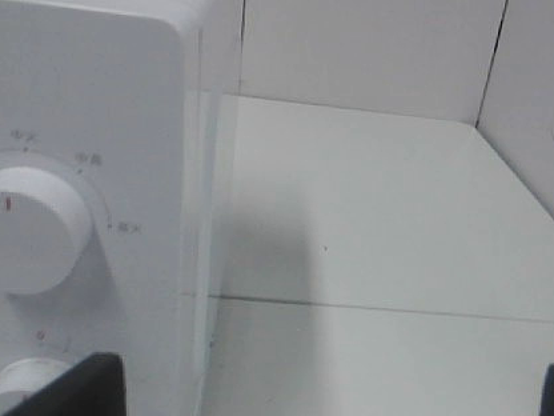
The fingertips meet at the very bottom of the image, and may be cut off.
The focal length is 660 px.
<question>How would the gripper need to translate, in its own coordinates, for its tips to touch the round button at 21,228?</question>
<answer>left by 91 millimeters, then up by 4 millimeters, then forward by 83 millimeters</answer>
